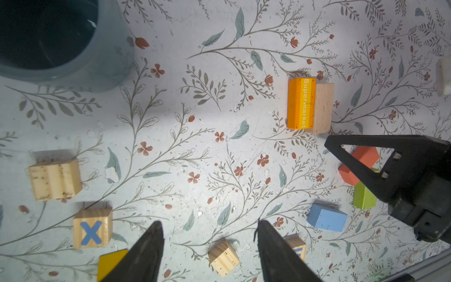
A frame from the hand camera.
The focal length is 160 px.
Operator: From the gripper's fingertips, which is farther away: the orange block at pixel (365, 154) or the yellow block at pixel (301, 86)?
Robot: orange block
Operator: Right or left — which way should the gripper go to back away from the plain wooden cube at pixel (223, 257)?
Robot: left
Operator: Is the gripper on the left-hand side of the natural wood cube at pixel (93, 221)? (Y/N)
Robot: N.
